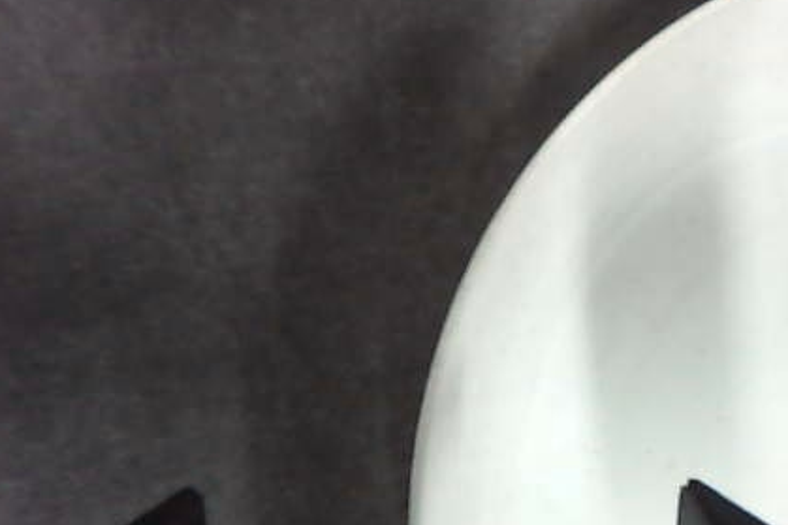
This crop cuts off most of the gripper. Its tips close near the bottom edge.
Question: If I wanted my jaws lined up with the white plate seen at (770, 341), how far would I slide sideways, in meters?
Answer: 0.066 m to the right or so.

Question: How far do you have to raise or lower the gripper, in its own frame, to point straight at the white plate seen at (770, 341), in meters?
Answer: Should be 0.002 m up.

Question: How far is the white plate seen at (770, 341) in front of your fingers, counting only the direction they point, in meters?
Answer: Around 0.057 m to go.

